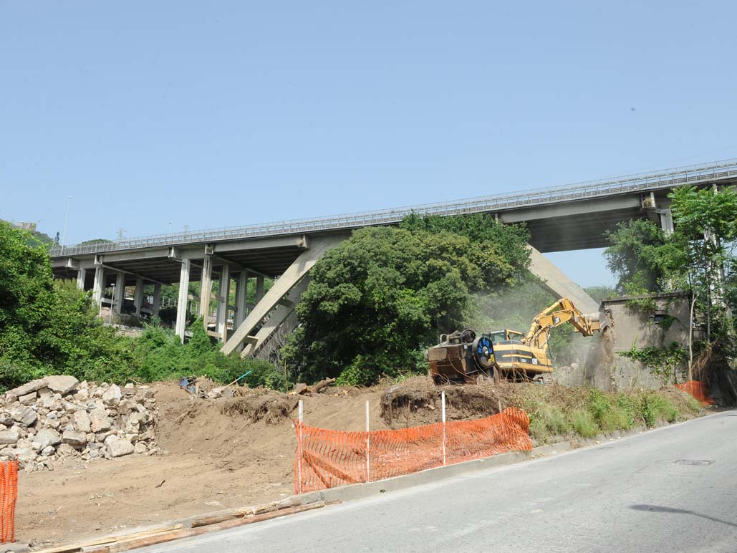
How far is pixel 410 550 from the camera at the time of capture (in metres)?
5.62

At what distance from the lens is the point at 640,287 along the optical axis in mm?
35349

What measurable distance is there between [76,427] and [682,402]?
21.0 m

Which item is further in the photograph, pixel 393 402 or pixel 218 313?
pixel 218 313

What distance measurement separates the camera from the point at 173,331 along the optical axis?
69611 millimetres

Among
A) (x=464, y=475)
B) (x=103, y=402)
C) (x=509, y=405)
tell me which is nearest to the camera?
(x=464, y=475)

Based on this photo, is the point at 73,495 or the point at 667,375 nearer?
the point at 73,495

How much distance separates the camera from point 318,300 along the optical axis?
38327mm

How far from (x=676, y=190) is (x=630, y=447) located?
2130cm

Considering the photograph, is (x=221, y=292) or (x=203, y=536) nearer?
(x=203, y=536)

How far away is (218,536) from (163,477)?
26.3 ft

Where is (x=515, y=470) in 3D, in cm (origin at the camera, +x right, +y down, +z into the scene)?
(282, 373, 1091)

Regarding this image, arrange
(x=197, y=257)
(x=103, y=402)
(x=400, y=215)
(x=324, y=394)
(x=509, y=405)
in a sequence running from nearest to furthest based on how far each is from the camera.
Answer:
(x=509, y=405), (x=103, y=402), (x=324, y=394), (x=400, y=215), (x=197, y=257)

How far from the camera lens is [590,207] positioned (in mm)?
46262

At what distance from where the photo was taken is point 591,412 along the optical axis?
15742 mm

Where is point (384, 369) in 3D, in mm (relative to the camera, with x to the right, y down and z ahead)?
(1060, 5989, 36483)

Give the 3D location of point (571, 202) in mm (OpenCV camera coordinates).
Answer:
(16643, -6081, 46708)

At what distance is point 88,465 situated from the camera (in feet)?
56.2

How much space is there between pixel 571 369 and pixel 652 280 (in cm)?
1314

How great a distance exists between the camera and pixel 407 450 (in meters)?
11.2

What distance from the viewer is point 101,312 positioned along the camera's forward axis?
252 feet

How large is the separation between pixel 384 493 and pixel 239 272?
65.4 m

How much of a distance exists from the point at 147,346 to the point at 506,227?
1359 inches
